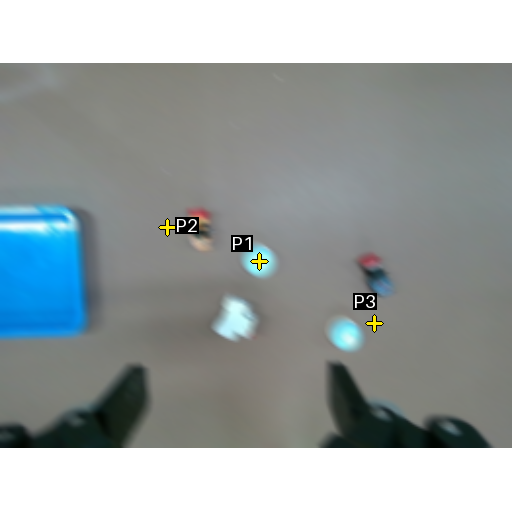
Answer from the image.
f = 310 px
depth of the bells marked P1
about 604 millimetres

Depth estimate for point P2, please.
about 642 millimetres

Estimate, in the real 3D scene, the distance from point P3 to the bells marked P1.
about 282 millimetres

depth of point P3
about 654 millimetres

